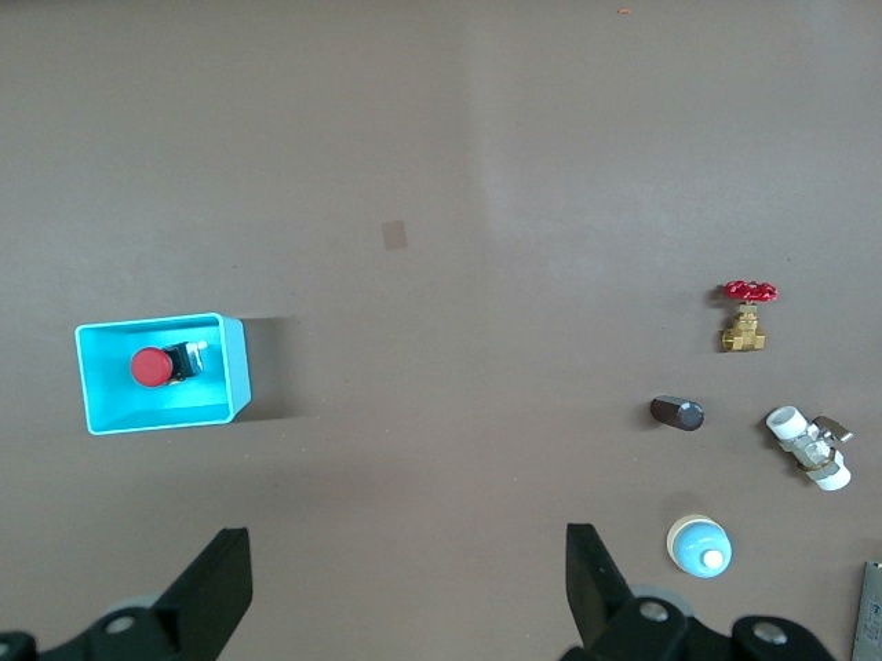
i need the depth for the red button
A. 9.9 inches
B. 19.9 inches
B
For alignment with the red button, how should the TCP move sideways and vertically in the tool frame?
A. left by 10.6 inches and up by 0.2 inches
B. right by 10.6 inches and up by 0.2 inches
A
